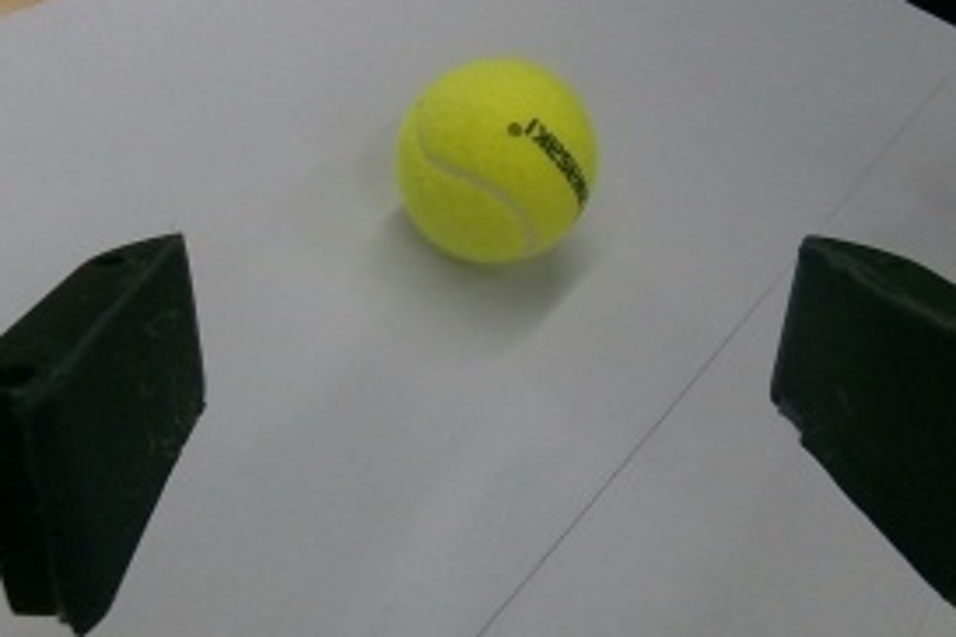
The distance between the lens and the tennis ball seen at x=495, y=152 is 0.223 m.
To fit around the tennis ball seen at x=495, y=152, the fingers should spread 0.062 m.
